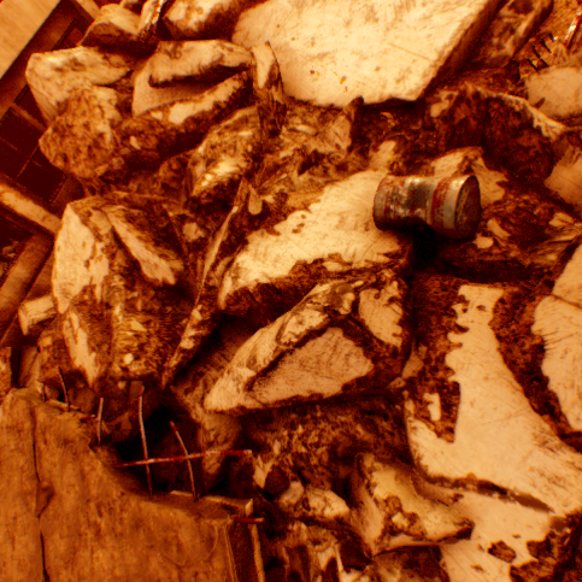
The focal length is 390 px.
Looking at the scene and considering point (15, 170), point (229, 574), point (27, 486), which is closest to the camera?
point (229, 574)

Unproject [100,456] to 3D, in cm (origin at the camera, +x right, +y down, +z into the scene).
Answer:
(-186, 162, 371)

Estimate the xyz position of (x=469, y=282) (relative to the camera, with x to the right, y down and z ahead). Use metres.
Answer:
(1.58, -0.07, 3.43)

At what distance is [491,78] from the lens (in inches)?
205

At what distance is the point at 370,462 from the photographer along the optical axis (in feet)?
11.2

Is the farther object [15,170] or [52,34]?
[15,170]

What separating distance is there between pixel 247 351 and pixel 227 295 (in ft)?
2.09

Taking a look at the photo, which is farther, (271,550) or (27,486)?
(27,486)

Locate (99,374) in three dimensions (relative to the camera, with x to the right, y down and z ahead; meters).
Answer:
(-2.69, 1.18, 5.37)

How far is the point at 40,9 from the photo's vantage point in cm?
853

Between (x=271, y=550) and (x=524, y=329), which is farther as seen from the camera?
(x=271, y=550)

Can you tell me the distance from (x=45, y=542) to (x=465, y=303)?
4839 mm

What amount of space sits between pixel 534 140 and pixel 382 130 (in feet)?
6.65

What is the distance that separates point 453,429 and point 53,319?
7.56m

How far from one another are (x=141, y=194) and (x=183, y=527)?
16.0ft

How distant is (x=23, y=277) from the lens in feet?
27.2

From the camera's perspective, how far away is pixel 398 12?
5.61 meters

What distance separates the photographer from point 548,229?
12.1 ft

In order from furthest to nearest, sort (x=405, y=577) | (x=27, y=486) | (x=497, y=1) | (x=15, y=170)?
(x=15, y=170)
(x=497, y=1)
(x=27, y=486)
(x=405, y=577)

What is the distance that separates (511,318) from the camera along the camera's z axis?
2.95 metres

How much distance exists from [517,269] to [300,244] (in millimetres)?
1970

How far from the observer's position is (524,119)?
12.9ft

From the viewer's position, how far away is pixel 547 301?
2.74 metres
